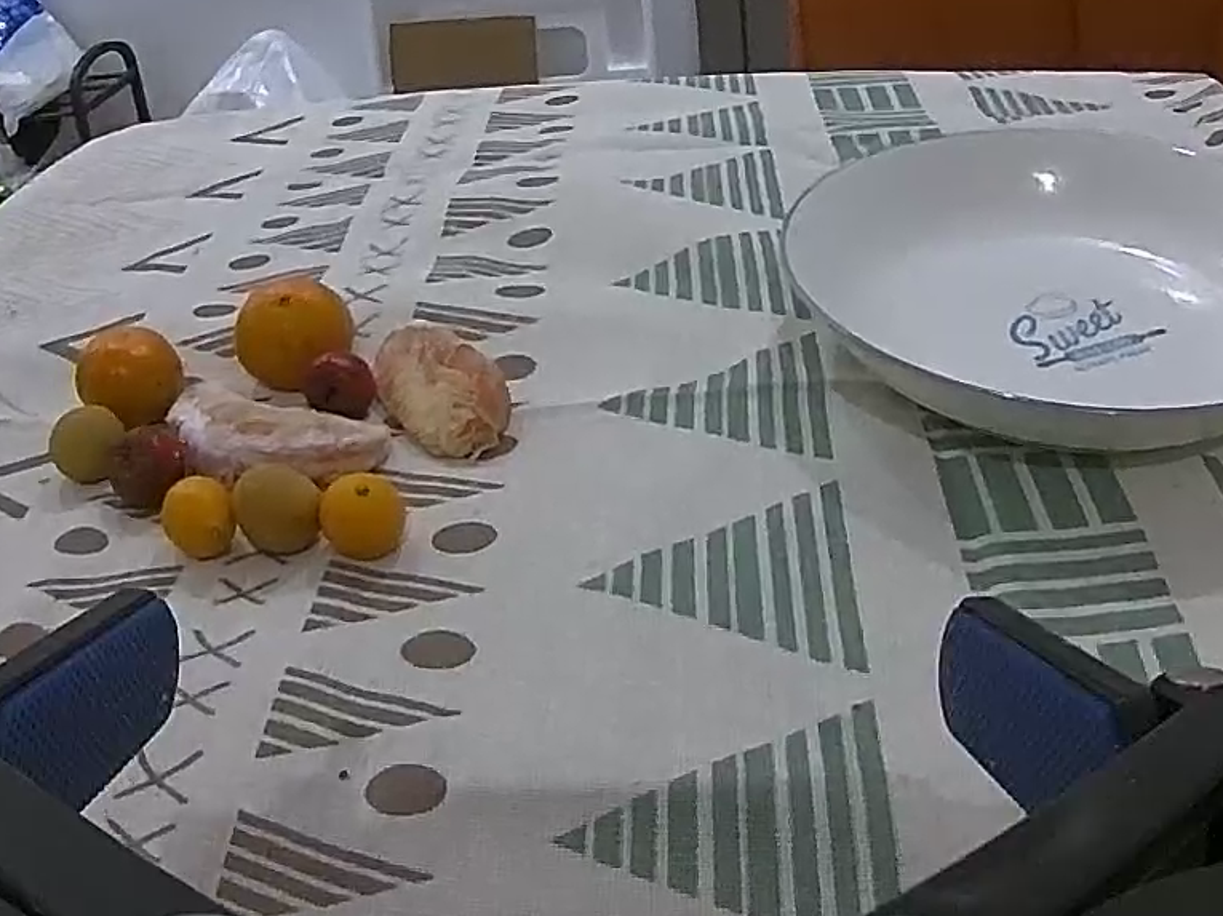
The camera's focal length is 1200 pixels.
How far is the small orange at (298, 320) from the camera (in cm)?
43.1
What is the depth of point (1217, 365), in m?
0.351
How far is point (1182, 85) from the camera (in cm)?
58.5
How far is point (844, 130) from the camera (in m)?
0.559
